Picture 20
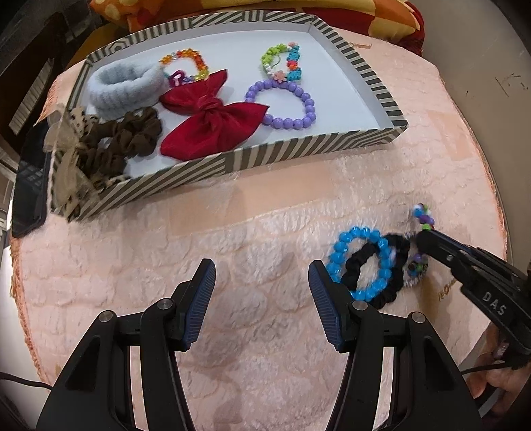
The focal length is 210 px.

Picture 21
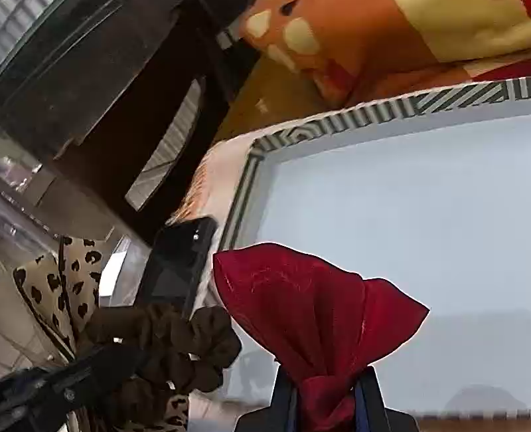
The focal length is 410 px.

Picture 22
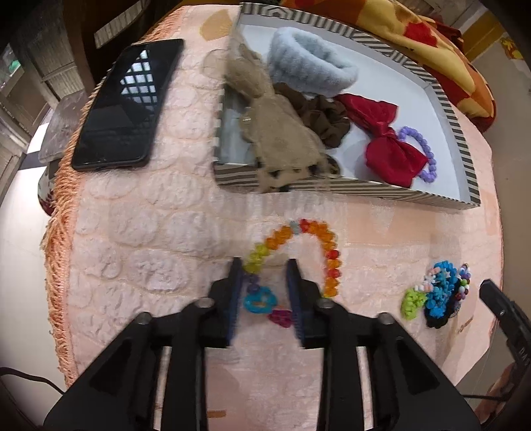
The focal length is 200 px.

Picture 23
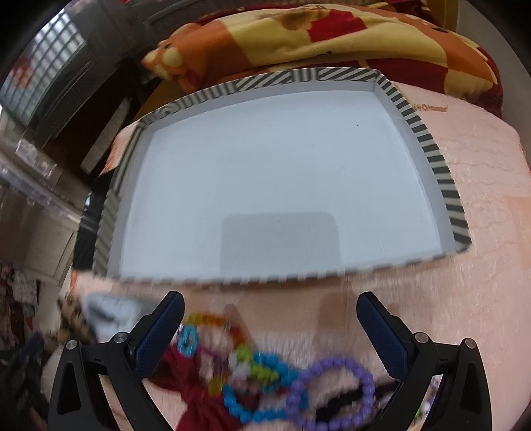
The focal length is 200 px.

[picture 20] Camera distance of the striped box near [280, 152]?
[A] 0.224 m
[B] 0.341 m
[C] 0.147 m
C

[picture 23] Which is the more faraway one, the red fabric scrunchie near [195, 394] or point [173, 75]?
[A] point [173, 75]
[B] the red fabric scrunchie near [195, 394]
A

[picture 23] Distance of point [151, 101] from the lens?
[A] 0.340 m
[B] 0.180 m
A

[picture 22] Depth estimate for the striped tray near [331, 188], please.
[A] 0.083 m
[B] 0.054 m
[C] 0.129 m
C

